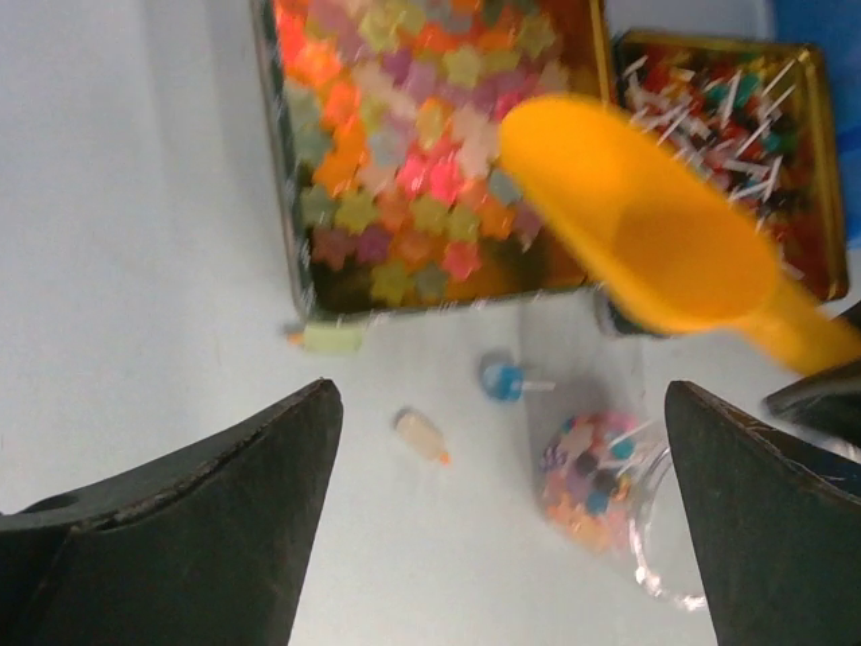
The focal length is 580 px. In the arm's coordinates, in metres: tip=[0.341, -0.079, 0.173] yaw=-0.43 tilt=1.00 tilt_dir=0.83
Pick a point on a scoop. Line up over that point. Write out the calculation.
Scoop: at (650, 228)
Spot straight below the gripper: (365, 372)
Offset right in the image ≈ 0.091 m
Offset up in the image ≈ 0.060 m
Image right, in the arm's axes = (cos(yaw), sin(yaw)) = (cos(-0.43), sin(-0.43)) = (0.909, -0.417)
Image up, in the arm's axes = (-sin(yaw), cos(yaw)) = (0.417, 0.909)
Move = offset right × image right + offset up × image up = 0.091 × (0.909, -0.417) + 0.060 × (0.417, 0.909) = (0.108, 0.017) m
New position = tip + move = (0.341, -0.079) + (0.108, 0.017) = (0.449, -0.062) m
Length of the move = √(0.108² + 0.017²) = 0.109 m
Lined up to begin with (within 0.02 m)? 0.109 ≥ 0.02, so no
